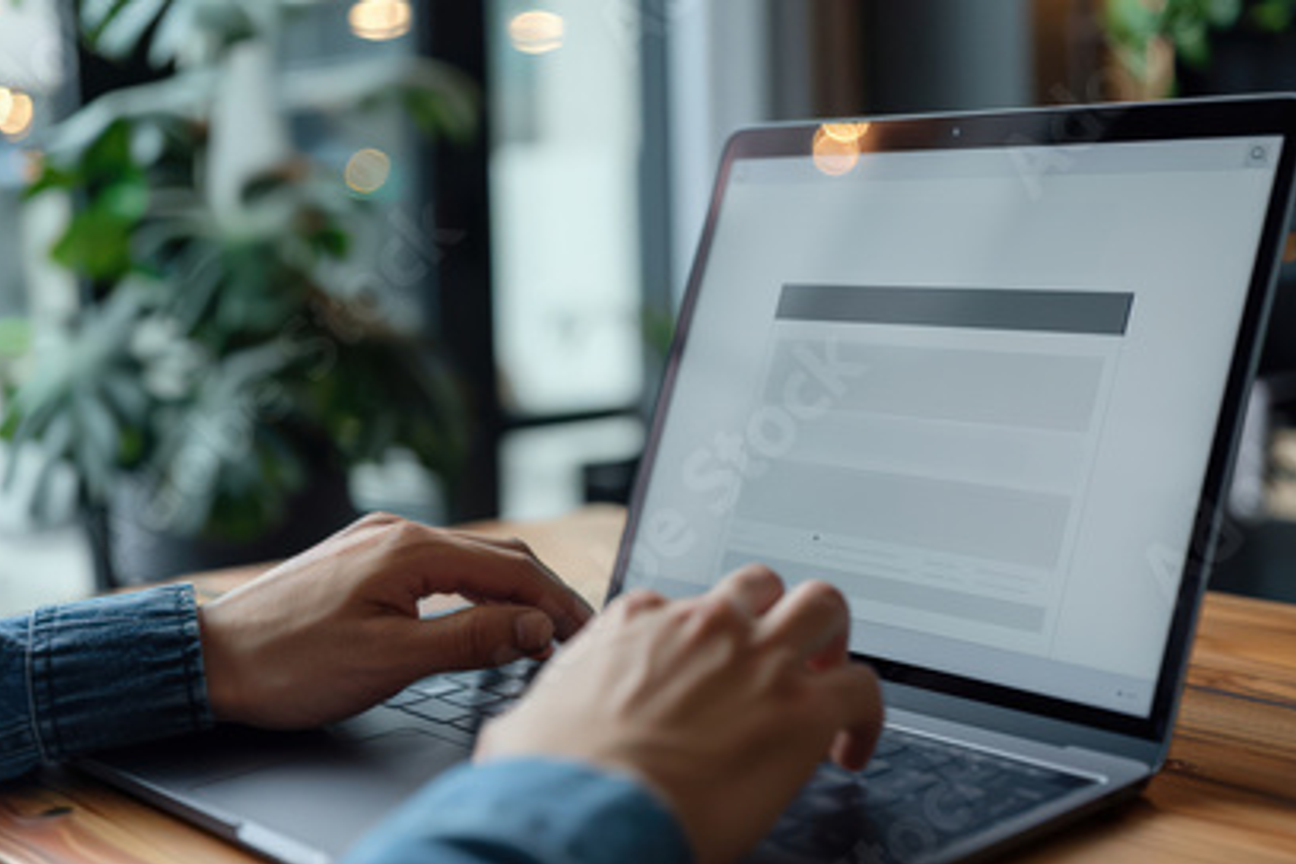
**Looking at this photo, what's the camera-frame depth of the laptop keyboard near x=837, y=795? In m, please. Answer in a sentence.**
Seen from the camera, the laptop keyboard near x=837, y=795 lies at a depth of 0.744 metres.

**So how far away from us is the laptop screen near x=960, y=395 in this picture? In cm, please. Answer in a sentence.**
The laptop screen near x=960, y=395 appears at a camera distance of 86.0 centimetres.

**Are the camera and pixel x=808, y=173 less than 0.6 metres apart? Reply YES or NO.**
NO

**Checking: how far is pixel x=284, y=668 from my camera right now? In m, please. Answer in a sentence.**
The camera sees pixel x=284, y=668 at a depth of 0.827 metres.

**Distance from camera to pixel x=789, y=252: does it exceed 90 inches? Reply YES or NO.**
NO

